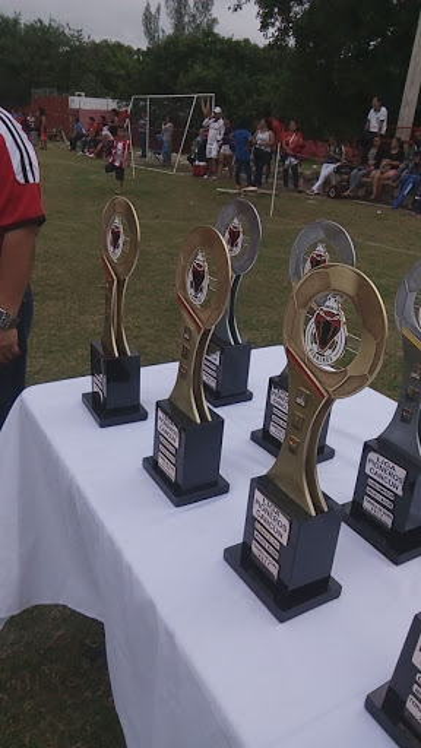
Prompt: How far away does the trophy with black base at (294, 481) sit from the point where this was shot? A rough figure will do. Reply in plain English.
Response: The trophy with black base at (294, 481) is at a depth of 830 mm.

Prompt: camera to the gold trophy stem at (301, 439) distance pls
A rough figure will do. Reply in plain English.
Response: The gold trophy stem at (301, 439) is at a depth of 831 mm.

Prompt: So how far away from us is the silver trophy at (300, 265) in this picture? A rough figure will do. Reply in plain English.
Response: The silver trophy at (300, 265) sits 1094 mm from the camera.

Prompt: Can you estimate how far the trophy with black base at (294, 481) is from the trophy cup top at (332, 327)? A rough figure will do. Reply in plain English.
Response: distance from the trophy cup top at (332, 327) to the trophy with black base at (294, 481) is roughly 162 mm

